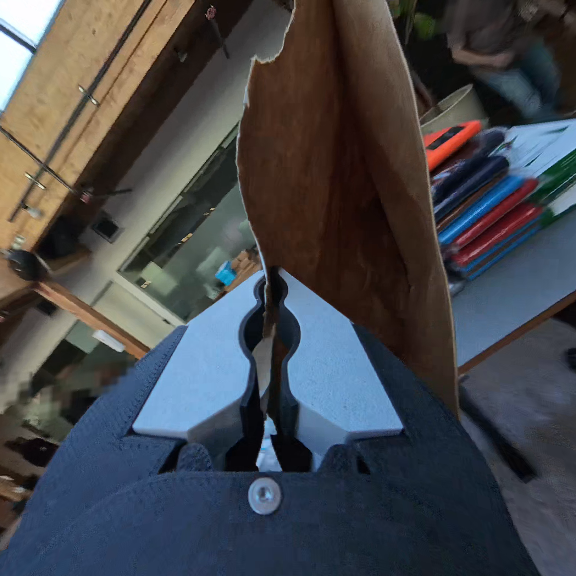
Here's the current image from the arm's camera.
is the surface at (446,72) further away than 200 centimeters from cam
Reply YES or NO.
YES.
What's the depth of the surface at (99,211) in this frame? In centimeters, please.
467.3
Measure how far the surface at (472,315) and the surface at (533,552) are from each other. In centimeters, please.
98.5
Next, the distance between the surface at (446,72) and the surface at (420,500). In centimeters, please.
388.5
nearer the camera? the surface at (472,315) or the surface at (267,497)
surface at (267,497)
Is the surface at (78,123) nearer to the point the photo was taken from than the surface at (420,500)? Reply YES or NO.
NO.
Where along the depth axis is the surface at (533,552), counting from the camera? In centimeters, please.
110.7
